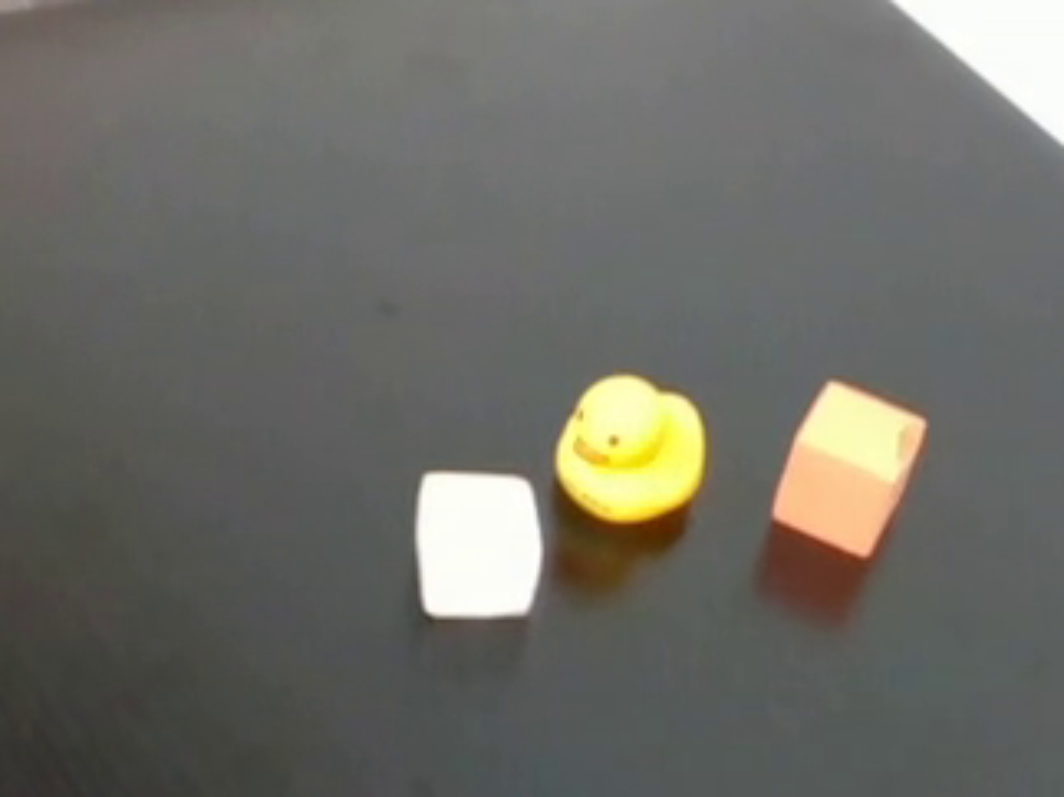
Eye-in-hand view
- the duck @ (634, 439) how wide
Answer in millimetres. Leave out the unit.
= 44
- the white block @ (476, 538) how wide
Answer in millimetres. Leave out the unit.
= 37
